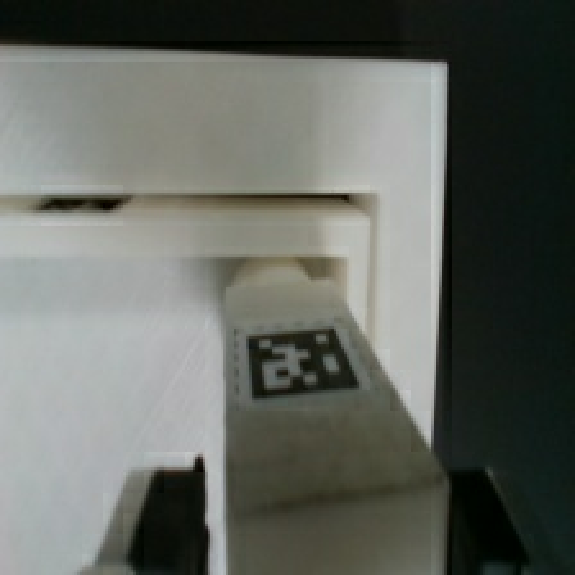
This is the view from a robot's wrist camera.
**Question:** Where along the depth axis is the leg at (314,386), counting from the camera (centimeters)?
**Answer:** That's 7.0cm.

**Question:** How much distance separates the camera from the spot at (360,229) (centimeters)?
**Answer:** 11.5cm or so.

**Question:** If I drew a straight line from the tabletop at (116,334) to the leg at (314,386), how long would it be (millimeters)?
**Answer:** I'd say 87mm.

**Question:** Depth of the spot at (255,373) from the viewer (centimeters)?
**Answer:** Approximately 7.3cm.

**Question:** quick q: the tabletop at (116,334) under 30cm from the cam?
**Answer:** yes

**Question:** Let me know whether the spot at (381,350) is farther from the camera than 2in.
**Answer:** yes

